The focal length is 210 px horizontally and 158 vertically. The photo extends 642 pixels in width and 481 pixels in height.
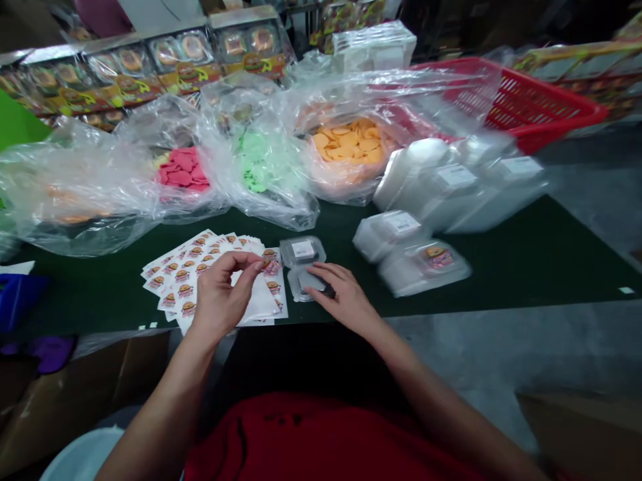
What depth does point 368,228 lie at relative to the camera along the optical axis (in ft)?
1.323

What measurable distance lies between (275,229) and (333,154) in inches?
13.22

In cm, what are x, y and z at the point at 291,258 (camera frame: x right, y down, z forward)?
(-6.2, 5.0, 43.7)

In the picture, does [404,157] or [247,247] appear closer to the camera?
[404,157]

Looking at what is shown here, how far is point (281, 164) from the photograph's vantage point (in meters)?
0.496

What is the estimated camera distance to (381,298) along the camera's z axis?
1.142m

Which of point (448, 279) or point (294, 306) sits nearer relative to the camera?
point (448, 279)

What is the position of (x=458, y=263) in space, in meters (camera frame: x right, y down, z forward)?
(0.184, 0.043, 0.331)

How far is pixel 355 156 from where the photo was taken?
61.1 centimetres

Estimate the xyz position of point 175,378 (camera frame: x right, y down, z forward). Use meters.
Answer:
(-0.159, 0.202, 0.205)

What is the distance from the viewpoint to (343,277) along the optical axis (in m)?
0.373

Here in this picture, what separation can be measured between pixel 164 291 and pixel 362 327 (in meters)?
0.407

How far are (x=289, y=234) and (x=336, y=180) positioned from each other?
206mm

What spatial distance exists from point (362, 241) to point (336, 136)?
1.644 feet

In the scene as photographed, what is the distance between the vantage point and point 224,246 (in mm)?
477

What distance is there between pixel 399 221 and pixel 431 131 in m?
0.290

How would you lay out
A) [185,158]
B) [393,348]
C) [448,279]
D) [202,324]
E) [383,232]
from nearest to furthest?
[202,324]
[393,348]
[448,279]
[383,232]
[185,158]

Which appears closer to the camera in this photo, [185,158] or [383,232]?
[383,232]

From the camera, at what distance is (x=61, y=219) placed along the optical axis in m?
0.466

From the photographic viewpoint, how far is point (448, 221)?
46.8 cm

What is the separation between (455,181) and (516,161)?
0.326ft

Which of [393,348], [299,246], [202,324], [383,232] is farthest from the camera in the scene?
[299,246]

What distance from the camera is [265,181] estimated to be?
46.4 centimetres
